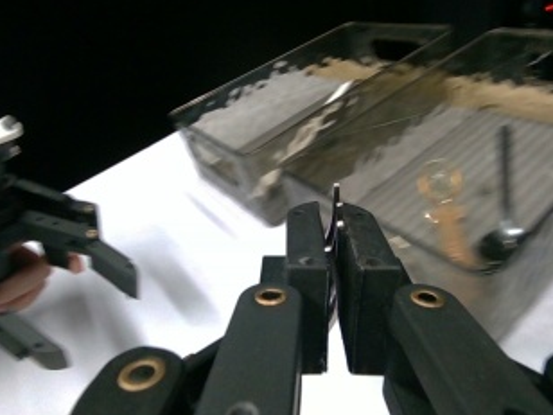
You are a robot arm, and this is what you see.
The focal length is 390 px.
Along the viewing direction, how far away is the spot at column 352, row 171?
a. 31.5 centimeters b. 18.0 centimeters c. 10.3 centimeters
a
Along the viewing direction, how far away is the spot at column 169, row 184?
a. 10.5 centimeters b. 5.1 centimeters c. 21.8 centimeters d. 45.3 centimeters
d
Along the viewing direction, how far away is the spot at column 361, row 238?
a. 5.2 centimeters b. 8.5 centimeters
b
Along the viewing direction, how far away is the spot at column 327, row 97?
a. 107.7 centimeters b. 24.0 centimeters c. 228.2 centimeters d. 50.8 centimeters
d
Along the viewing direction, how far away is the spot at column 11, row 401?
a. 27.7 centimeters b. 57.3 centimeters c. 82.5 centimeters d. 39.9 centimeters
a
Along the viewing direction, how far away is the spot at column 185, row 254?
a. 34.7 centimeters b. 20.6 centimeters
a
